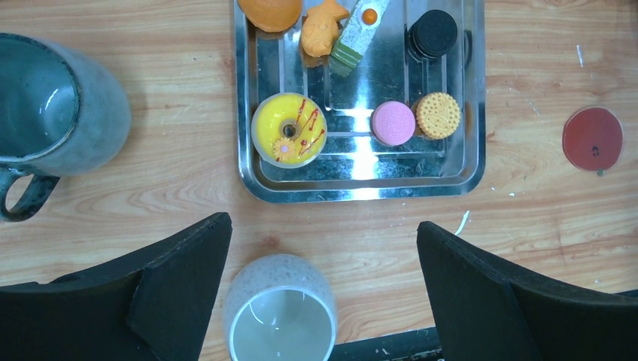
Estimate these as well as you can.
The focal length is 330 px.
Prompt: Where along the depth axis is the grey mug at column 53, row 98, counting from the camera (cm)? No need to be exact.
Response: 27 cm.

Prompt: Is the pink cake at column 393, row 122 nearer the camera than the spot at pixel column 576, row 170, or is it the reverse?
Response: The pink cake at column 393, row 122.

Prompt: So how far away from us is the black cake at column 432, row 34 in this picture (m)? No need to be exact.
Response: 0.33 m.

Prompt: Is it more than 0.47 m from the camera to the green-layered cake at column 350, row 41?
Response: No.

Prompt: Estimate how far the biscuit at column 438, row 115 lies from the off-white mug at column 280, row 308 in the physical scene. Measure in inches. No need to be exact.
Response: 10 in.

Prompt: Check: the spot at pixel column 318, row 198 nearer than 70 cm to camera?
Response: Yes.

